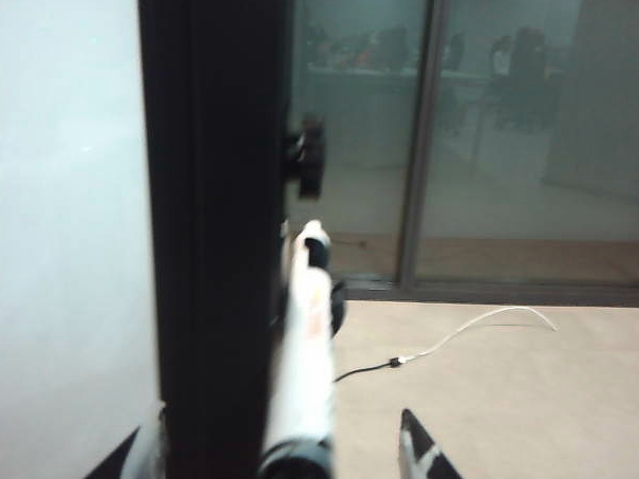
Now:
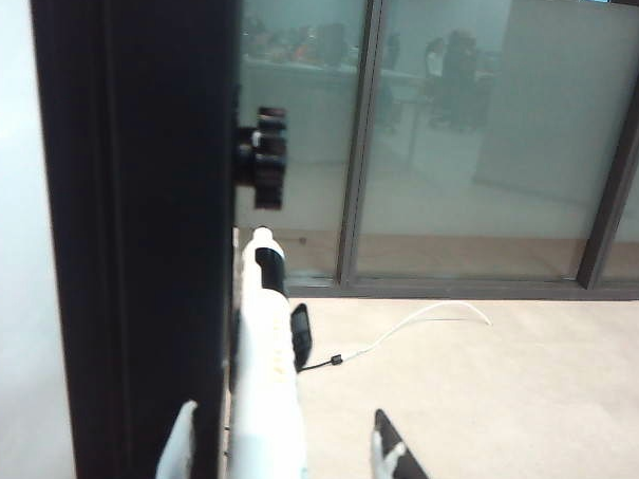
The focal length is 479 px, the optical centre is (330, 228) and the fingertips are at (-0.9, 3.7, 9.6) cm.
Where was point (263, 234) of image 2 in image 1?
[312, 226]
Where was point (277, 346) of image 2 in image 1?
[316, 312]
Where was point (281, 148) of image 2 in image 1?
[320, 151]
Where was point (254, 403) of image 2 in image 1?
[294, 355]
